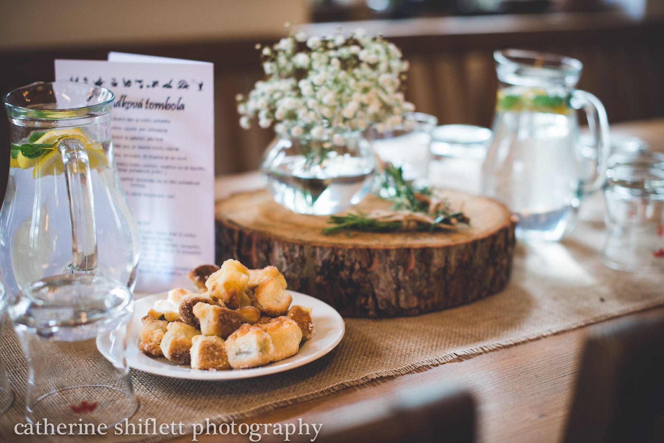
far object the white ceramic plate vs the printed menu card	the printed menu card
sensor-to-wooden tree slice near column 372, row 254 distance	82.8 centimetres
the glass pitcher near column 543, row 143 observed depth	96.6 centimetres
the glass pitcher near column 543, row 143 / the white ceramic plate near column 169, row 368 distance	49.3 centimetres
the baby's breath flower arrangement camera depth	87.8 centimetres
